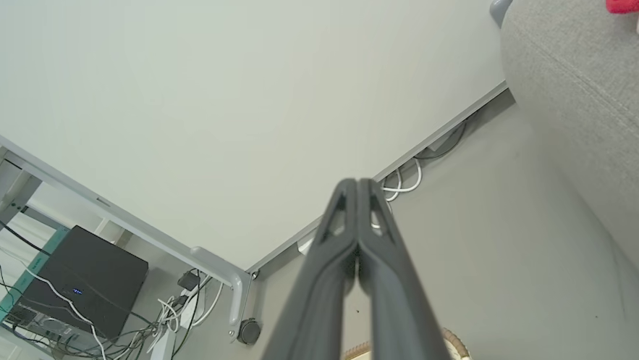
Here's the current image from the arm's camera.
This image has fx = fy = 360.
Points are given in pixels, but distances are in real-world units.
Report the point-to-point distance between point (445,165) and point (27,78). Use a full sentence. The direct distance between point (445,165) and point (27,78) works out to 90.3 cm.
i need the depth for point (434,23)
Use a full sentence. In camera coordinates, point (434,23) has a depth of 65.3 cm.
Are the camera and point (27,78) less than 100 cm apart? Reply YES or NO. YES
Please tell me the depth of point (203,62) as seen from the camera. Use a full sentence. The distance from the camera to point (203,62) is 71.3 cm.
